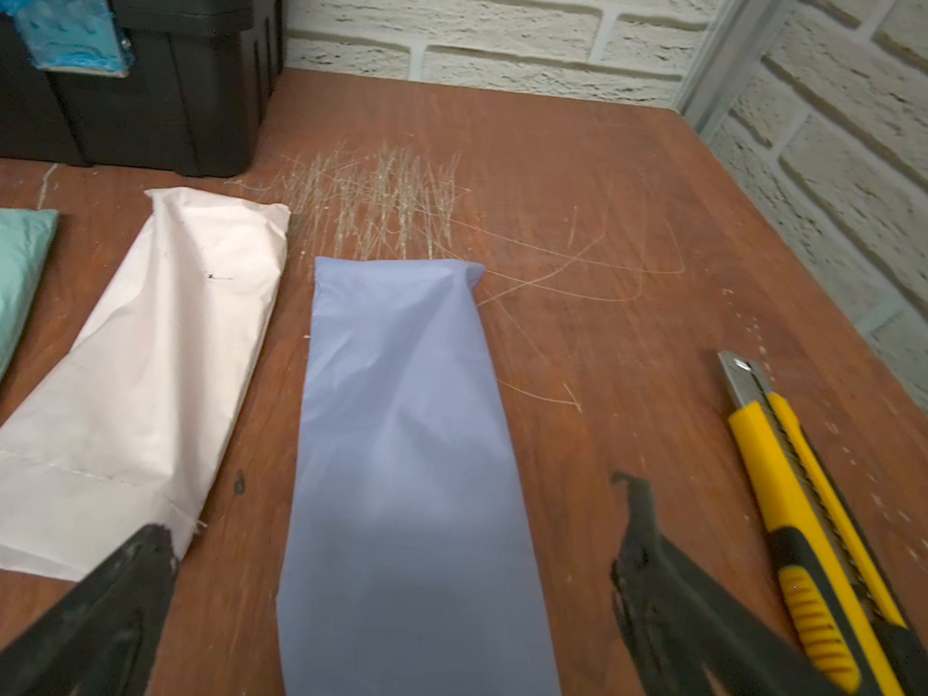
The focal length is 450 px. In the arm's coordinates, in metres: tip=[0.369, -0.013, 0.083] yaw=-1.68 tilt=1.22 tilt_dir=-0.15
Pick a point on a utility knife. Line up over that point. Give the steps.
Utility knife: at (809, 524)
Going straight down, the gripper lands at: (381, 615)
Error right in the image ≈ 0.166 m
Error up in the image ≈ 0.033 m
Image right, in the arm's axes = (cos(yaw), sin(yaw)) = (cos(-1.68), sin(-1.68)) = (-0.109, -0.994)
Image up, in the arm's axes = (-sin(yaw), cos(yaw)) = (0.994, -0.109)
Move = error right × image right + error up × image up = 0.166 × (-0.109, -0.994) + 0.033 × (0.994, -0.109) = (0.015, -0.169) m
Target = tip + move = (0.369, -0.013) + (0.015, -0.169) = (0.384, -0.182) m
Length of the move = √(0.015² + (-0.169)²) = 0.170 m
Lined up before the move (within 0.02 m)? 0.170 ≥ 0.02, so no
